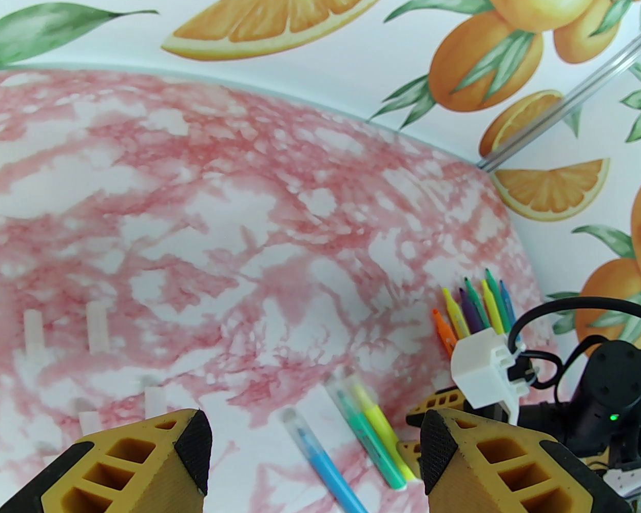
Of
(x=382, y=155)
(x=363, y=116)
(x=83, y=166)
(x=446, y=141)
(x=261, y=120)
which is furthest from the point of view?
(x=446, y=141)

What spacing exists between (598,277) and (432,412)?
2.620 ft

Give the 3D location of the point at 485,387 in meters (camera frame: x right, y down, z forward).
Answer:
(0.112, 0.088, 0.202)

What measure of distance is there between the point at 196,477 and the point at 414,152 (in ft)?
1.99

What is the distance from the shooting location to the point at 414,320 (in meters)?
0.39

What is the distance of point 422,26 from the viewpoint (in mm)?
405

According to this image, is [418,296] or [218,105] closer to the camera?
[218,105]

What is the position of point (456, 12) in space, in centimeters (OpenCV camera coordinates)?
(20.4, -36.3, 38.2)

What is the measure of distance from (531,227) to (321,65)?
639 millimetres

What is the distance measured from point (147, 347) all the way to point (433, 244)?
1.311 feet

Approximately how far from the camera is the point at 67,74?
0.850 ft

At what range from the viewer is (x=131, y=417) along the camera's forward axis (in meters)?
0.19

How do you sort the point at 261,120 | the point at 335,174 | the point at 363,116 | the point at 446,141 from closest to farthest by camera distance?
the point at 261,120
the point at 335,174
the point at 363,116
the point at 446,141

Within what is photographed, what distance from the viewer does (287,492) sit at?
221 mm

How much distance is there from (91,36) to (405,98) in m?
0.50

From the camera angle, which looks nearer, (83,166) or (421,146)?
(83,166)

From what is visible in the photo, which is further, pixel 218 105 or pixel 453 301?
pixel 453 301

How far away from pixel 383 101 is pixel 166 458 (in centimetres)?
59.5

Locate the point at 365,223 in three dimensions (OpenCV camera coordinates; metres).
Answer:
(0.053, -0.040, 0.414)

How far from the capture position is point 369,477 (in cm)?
26.4

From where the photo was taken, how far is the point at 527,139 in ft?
2.35

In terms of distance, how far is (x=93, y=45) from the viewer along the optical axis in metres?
0.28

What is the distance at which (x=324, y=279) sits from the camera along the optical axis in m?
0.34
